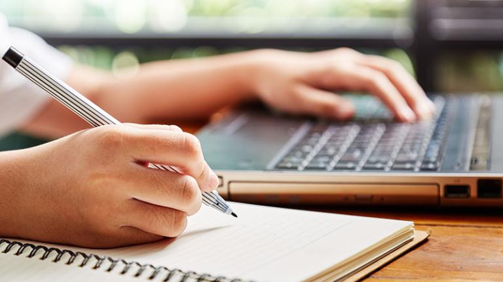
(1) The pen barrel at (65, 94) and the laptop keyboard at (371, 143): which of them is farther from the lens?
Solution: The laptop keyboard
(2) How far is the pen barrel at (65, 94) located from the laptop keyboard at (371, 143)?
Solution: 0.224 m
